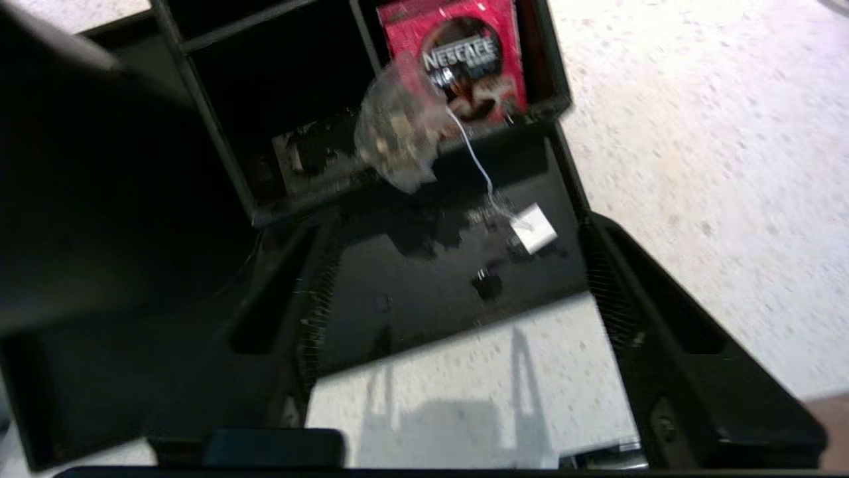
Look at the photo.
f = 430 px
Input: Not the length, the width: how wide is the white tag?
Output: 1.9 cm
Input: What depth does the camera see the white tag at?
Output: 25.5 cm
